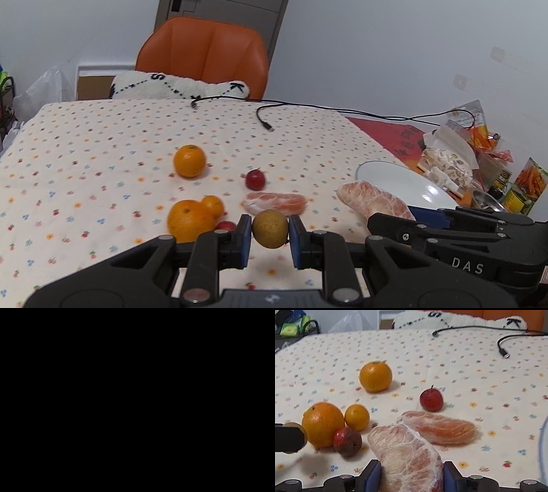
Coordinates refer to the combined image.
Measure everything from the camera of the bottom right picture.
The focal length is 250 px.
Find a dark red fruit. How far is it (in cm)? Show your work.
Location: (348, 441)
Endpoints: (333, 436), (360, 449)
Span in pixels = sqrt((360 - 333)^2 + (449 - 436)^2) = 30 px
Actual span: about 2.6 cm
Distance = focal length * actual span / span in pixels = 250 * 2.6 / 30 = 21.7 cm
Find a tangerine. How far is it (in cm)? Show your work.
Location: (376, 376)
Endpoints: (359, 377), (392, 377)
Span in pixels = 392 - 359 = 33 px
Actual span: about 4.1 cm
Distance = focal length * actual span / span in pixels = 250 * 4.1 / 33 = 31.1 cm
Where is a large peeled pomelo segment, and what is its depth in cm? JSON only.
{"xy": [407, 480], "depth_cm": 12.5}
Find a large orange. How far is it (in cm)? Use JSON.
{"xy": [322, 428], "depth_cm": 20.7}
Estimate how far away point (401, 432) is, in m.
0.157
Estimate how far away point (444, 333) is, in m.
0.487
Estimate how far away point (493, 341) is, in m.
0.434
